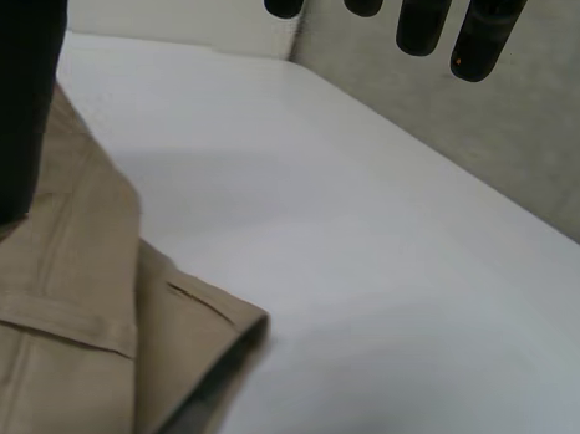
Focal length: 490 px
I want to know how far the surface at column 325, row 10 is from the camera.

Around 85.2cm.

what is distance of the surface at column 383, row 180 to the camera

53.9cm from the camera.

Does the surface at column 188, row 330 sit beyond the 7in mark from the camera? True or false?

true

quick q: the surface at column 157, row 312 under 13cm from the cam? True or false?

false

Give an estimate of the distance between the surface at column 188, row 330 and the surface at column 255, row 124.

It's about 34.6cm.

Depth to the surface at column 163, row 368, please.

I'd say 24.4cm.

